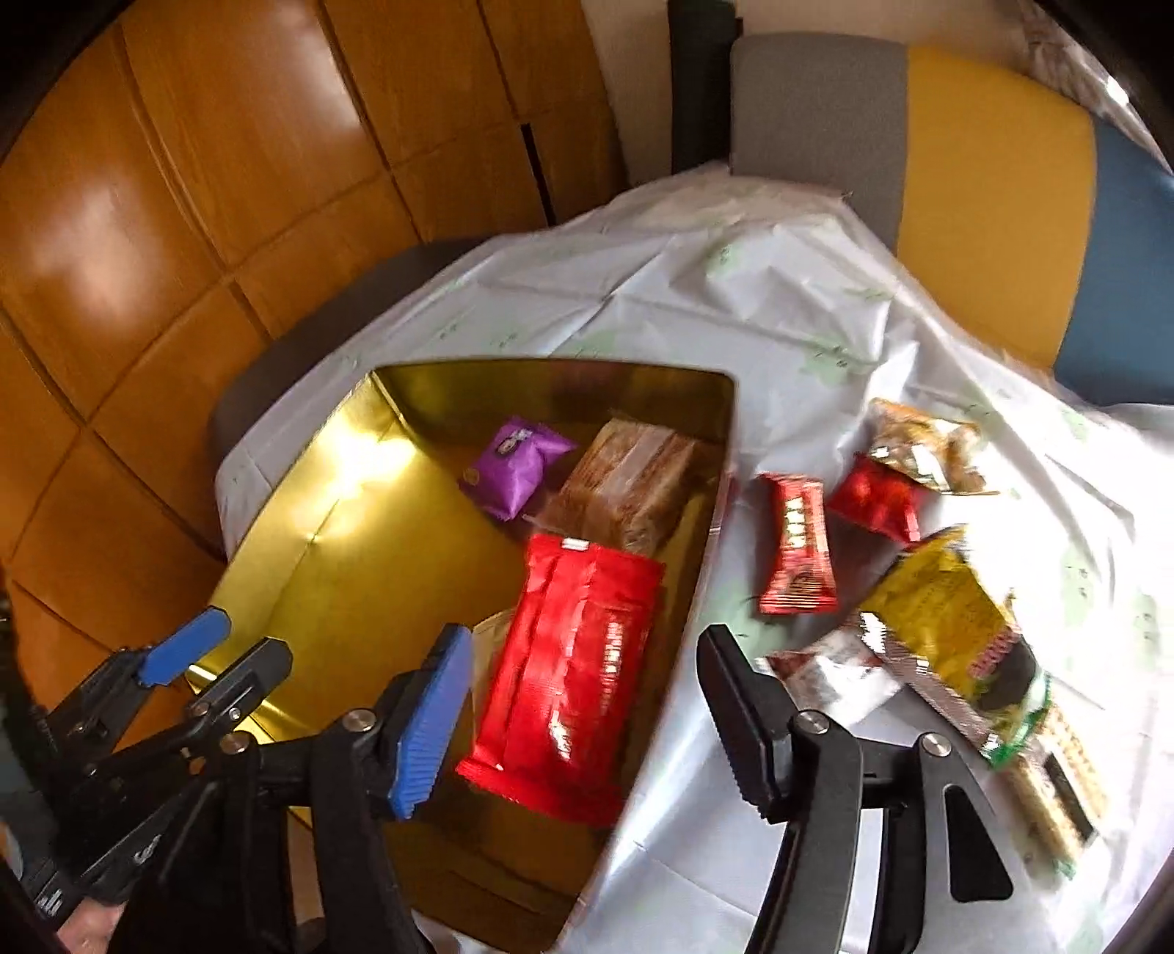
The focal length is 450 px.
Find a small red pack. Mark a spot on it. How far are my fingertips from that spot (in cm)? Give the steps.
Where the fingertips would meet: at (587, 637), depth ≈ 12.9 cm
Small red pack: at (548, 740), depth ≈ 15.2 cm
Forward = object depth - fingertip depth = 15.2 - 12.9 = 2.3 cm
Right of the fingertips ≈ -1.4 cm
Down from the fingertips ≈ 4.8 cm
Distance = sqrt(forward^2 + right^2 + down^2) = sqrt(2.3^2 + (-1.4)^2 + 4.8^2) = 5.5 cm
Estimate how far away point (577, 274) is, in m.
0.43
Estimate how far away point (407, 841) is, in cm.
16.7
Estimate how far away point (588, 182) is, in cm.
107.0
